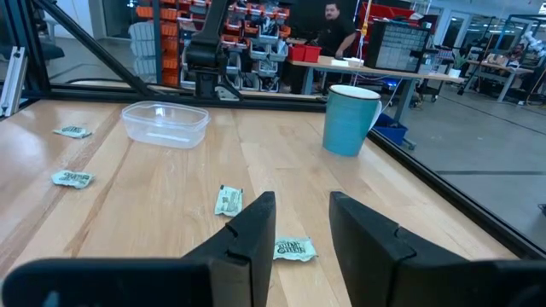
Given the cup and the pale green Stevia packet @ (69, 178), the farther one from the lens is the cup.
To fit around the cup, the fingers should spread 88 millimeters.
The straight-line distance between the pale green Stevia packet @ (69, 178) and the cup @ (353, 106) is 442 millimeters.
